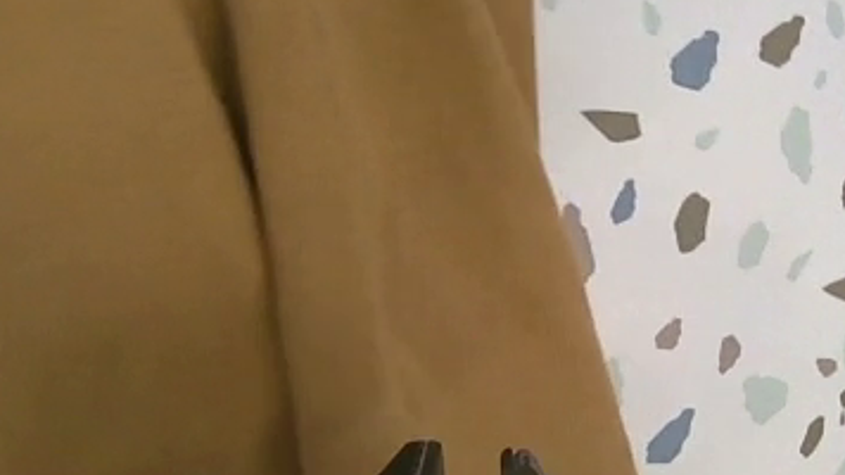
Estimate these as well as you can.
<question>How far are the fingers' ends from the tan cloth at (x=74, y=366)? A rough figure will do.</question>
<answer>~0.08 m</answer>
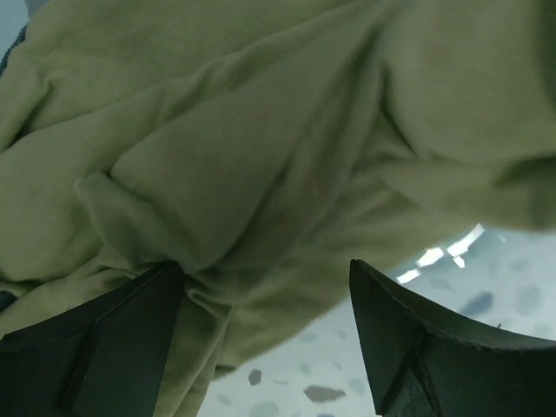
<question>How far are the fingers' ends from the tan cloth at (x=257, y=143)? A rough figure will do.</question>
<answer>~0.05 m</answer>
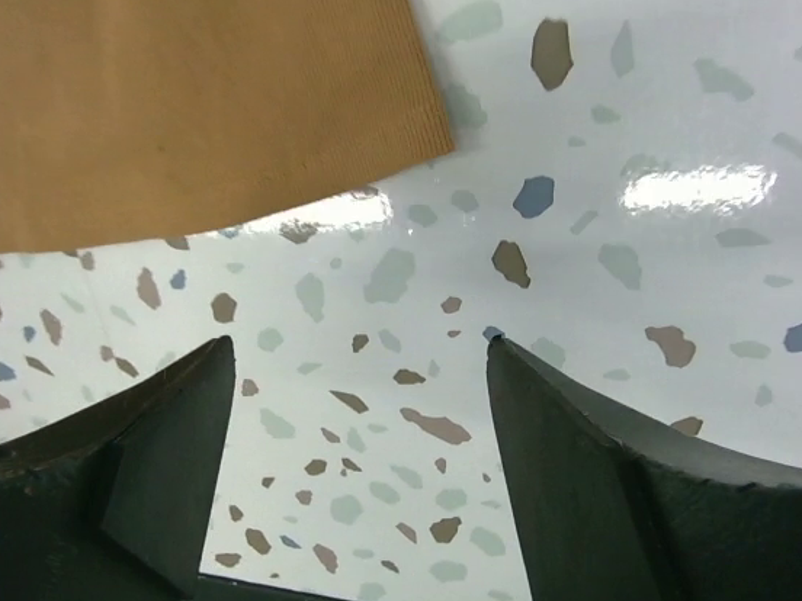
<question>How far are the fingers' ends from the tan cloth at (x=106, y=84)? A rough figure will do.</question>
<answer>~0.16 m</answer>
